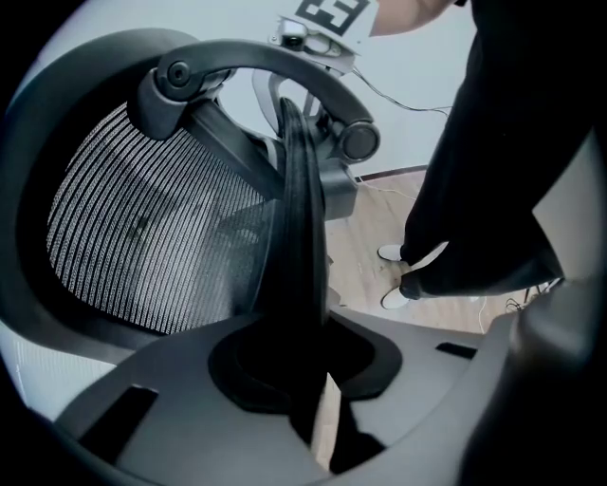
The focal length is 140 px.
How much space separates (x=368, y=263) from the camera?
3.316 feet

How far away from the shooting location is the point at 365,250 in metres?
1.06

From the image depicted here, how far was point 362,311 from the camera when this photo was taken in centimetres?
88.4

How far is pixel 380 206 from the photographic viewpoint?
1.19 meters

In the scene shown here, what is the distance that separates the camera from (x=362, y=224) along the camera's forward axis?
115.2cm

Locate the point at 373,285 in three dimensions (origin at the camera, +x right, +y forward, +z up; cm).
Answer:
(49.4, 94.1, -30.6)

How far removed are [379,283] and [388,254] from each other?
21.5 centimetres

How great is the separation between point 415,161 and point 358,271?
128.9cm

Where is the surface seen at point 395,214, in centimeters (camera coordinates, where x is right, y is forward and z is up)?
(80.5, 111.8, 24.0)

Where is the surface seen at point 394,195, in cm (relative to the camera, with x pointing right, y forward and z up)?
(85.7, 119.6, 45.1)

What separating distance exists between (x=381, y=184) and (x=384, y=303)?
1.10 meters

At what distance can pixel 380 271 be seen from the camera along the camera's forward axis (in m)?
0.97

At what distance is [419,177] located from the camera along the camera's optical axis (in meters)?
1.20

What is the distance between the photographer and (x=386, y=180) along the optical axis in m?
1.28

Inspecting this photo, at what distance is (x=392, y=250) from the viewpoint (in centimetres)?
94.8
